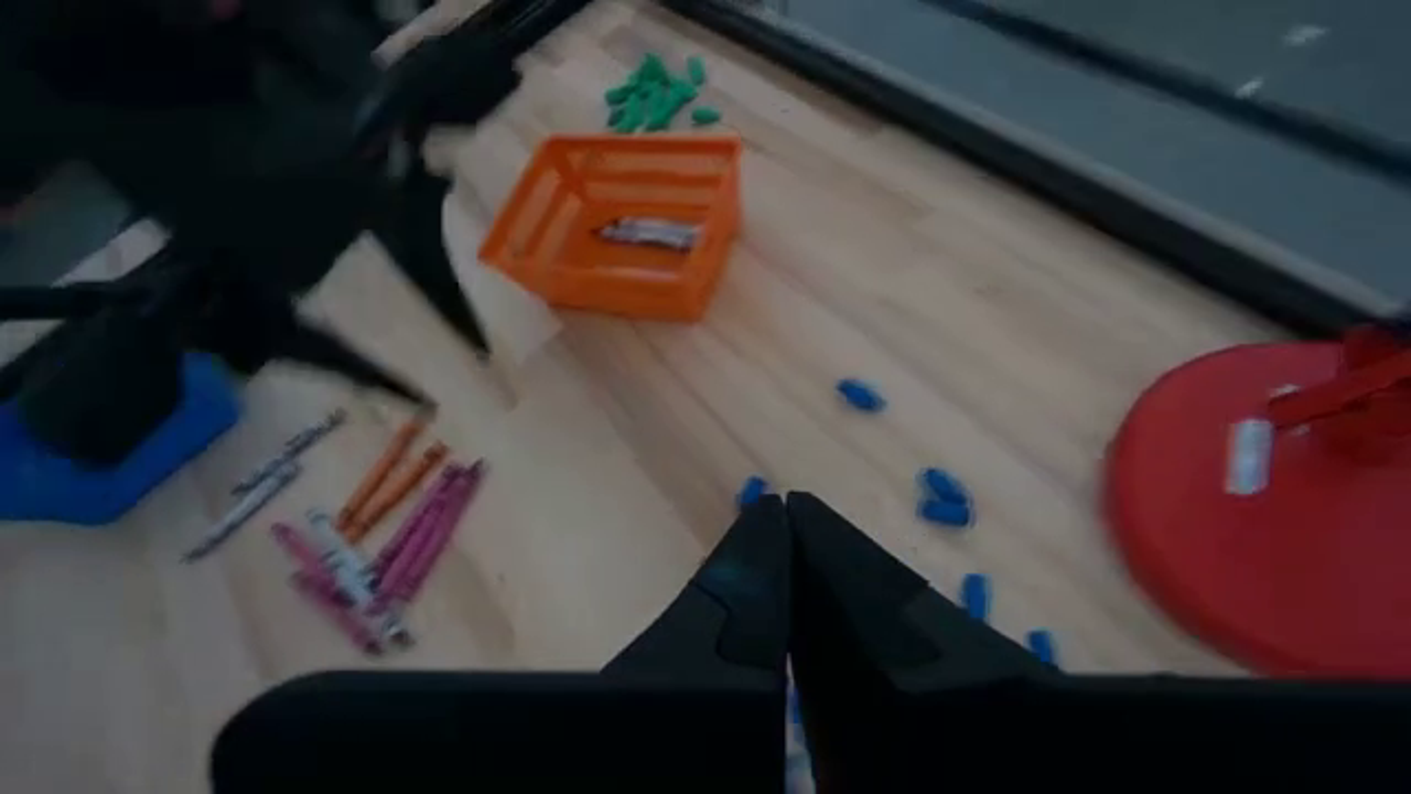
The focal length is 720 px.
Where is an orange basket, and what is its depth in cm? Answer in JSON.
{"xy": [600, 177], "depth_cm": 50.1}
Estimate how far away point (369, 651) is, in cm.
40.1
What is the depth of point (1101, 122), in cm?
153.8
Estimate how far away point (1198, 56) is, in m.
1.552
